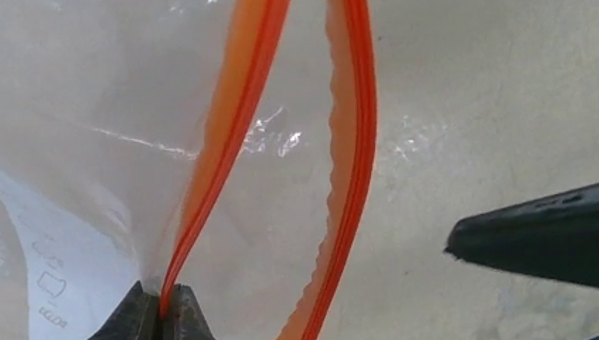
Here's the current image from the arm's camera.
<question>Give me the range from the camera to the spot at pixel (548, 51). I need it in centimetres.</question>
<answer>30.1 centimetres.</answer>
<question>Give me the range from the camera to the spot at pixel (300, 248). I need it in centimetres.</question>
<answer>30.8 centimetres.</answer>
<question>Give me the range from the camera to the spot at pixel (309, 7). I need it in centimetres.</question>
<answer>28.0 centimetres.</answer>
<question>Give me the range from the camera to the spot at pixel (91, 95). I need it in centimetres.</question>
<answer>27.0 centimetres.</answer>
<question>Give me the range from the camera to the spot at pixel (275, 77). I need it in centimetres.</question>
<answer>28.5 centimetres.</answer>
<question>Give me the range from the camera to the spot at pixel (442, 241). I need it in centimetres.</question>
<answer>31.9 centimetres.</answer>
